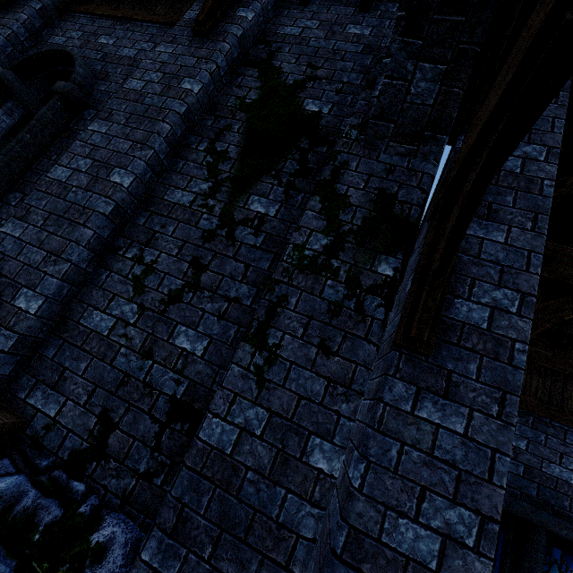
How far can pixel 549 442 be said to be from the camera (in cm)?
443

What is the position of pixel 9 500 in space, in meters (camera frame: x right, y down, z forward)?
(-1.96, 1.51, 2.03)

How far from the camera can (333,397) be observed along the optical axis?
2002 mm

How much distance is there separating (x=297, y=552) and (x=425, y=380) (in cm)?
132

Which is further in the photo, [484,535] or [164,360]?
[164,360]

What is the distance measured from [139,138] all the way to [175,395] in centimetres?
281

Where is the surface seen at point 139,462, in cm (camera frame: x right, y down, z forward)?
(-116, 139, 226)

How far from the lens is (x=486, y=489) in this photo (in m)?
1.72

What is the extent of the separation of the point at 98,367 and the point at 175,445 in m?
1.02

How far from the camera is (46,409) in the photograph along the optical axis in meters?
2.50

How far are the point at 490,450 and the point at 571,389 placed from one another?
4.44 m

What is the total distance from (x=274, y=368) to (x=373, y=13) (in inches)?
198

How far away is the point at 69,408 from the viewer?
2482 millimetres

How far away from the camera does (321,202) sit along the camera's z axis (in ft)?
8.59

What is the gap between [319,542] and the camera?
2.25 metres

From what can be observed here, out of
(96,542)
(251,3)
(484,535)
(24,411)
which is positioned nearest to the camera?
(484,535)

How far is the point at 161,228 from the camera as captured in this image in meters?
3.09

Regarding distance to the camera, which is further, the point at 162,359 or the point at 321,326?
the point at 162,359

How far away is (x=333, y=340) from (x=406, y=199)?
4.67 ft

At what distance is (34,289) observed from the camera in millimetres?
2635

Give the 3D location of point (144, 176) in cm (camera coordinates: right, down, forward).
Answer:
(-158, -122, 320)

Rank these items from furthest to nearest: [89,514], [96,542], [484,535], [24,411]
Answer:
1. [24,411]
2. [89,514]
3. [96,542]
4. [484,535]

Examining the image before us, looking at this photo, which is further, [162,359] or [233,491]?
[162,359]
